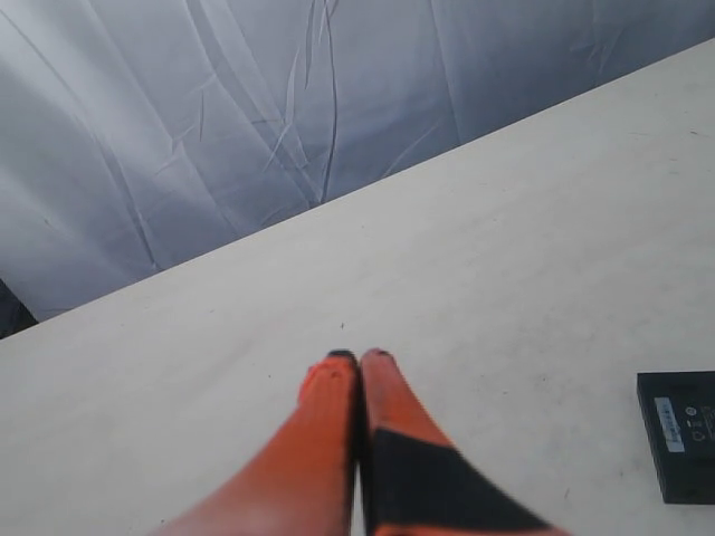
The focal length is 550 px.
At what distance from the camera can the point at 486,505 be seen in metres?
0.066

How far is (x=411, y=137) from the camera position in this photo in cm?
86.5

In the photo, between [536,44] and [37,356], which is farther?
[536,44]

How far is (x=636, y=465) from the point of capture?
0.372 meters

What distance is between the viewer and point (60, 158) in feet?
2.351

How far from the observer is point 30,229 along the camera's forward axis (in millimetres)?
738

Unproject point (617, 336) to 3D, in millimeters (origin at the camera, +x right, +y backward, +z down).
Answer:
(214, -454, 77)

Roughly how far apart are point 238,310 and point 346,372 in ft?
1.713

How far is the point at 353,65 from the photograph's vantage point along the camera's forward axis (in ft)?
2.576

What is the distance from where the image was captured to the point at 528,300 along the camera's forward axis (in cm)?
50.9

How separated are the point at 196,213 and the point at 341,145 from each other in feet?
0.790

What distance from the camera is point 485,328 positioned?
496mm

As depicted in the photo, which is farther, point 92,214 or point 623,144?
point 92,214

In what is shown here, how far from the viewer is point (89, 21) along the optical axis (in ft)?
2.142

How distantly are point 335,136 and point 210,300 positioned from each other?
0.330 metres

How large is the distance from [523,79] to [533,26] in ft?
0.258

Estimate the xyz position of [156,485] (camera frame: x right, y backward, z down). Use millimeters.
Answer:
(-164, -459, 200)

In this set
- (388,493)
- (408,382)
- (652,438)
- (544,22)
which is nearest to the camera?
(388,493)

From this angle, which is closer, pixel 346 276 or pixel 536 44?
pixel 346 276

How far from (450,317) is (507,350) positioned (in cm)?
6.5

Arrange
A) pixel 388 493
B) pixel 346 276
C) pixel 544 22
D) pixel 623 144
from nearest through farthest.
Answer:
1. pixel 388 493
2. pixel 346 276
3. pixel 623 144
4. pixel 544 22

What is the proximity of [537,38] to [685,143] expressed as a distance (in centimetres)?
30.5

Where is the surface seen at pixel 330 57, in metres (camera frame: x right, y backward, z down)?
(-0.036, -0.770, -0.259)
